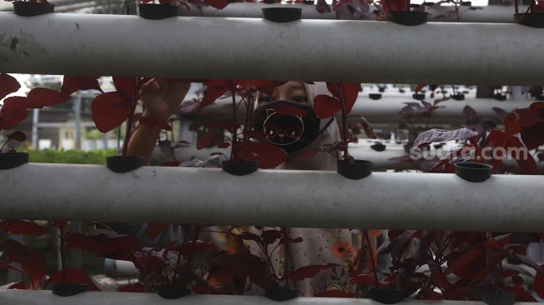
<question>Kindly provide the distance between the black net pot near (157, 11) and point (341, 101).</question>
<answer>1.1ft</answer>
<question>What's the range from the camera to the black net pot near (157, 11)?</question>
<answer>4.6ft</answer>
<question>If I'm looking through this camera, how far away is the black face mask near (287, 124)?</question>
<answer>6.7ft</answer>
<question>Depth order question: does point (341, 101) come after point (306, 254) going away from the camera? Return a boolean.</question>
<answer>False</answer>
